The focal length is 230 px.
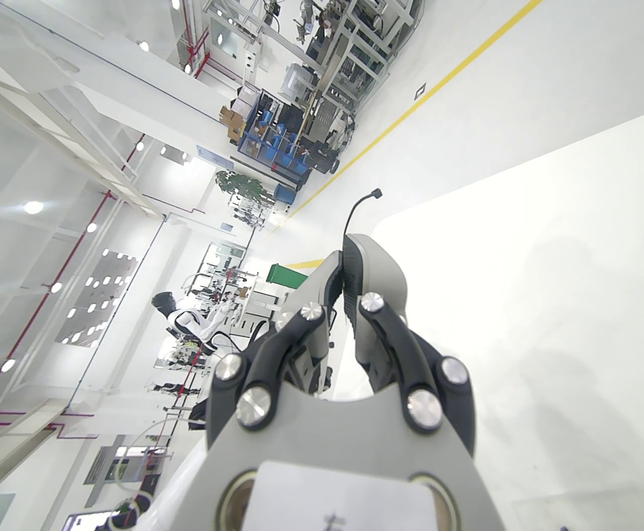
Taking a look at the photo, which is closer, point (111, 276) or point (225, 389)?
point (225, 389)

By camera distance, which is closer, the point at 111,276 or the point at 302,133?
the point at 302,133

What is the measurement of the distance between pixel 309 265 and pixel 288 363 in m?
3.02

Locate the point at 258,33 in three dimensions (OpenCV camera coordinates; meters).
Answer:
(-1.195, -3.113, 3.247)

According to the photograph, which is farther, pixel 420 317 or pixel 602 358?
pixel 420 317

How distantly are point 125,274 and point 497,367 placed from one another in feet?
24.55

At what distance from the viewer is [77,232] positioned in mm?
4964

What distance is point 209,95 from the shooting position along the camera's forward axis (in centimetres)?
464.3

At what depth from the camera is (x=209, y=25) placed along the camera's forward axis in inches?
192.96

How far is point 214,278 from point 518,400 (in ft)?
21.44

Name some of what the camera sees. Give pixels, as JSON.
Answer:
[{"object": "zip tie", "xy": [353, 207]}]

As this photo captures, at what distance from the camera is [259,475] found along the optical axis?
0.05m

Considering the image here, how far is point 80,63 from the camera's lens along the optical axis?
3742mm

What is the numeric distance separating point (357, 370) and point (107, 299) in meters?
7.26

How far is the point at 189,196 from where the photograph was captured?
6.14 meters

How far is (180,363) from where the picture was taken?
473.6cm

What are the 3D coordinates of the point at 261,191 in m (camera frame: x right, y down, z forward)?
(-1.990, -1.414, 5.594)

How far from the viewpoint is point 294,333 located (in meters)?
0.08
